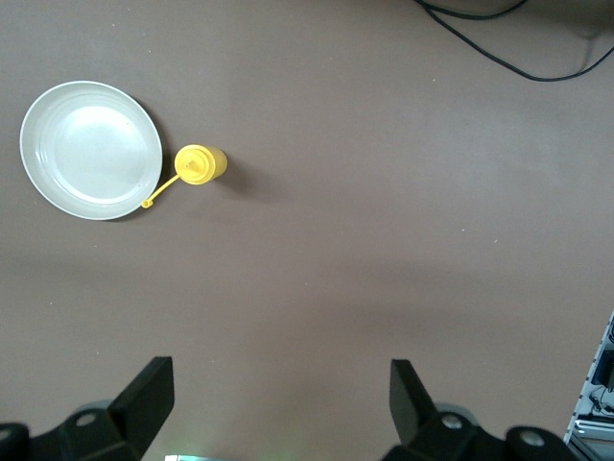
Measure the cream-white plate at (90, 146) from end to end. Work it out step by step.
Actual size ~ 19.7 cm
Endpoints: (44, 196), (137, 103)
Size in the image = sqrt((137 - 44)**2 + (196 - 103)**2) = 132 px
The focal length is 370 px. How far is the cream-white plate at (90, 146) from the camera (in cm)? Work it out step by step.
Depth = focal length * actual size / size in the image = 370 * 19.7 / 132 = 55.2 cm
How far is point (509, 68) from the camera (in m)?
0.587
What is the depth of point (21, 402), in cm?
62.8
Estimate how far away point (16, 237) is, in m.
0.575
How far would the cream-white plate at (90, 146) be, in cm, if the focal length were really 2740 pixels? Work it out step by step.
Depth = focal length * actual size / size in the image = 2740 * 19.7 / 132 = 408.9 cm
